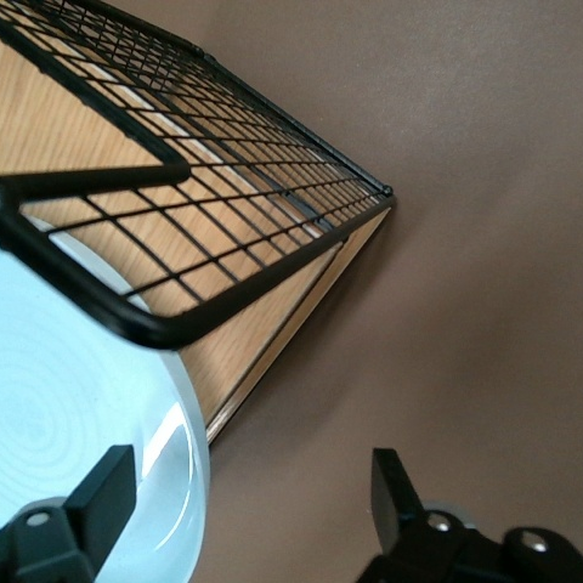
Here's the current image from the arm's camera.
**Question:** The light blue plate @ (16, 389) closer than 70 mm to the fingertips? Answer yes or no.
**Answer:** no

